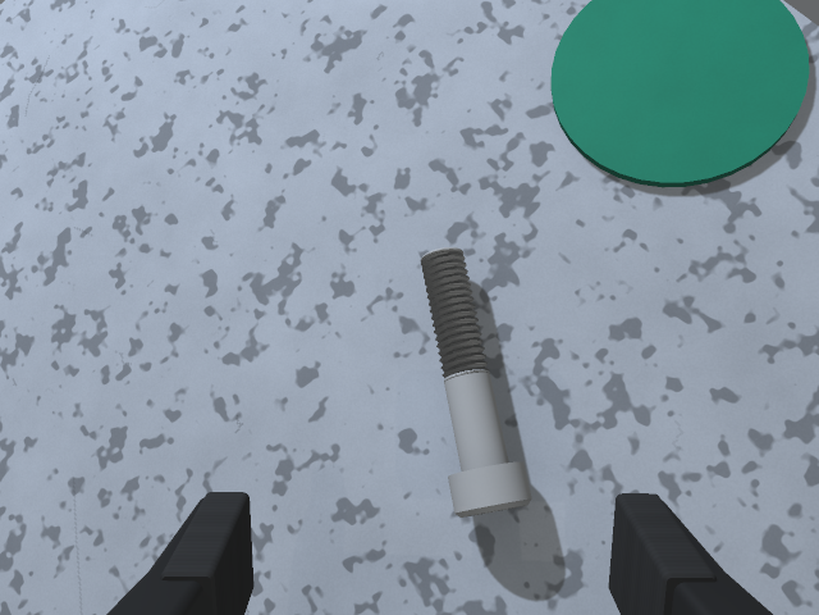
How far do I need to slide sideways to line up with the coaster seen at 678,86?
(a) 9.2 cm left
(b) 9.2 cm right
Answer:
(b)
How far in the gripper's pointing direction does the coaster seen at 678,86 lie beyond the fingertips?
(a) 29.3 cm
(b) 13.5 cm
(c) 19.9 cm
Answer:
(b)
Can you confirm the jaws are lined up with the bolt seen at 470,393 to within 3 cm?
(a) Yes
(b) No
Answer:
(a)
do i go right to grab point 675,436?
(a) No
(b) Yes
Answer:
(b)
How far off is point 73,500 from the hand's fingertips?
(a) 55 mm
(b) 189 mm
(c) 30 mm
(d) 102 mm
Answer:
(b)
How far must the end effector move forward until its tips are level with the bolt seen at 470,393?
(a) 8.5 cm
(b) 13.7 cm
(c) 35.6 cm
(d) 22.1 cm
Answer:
(a)
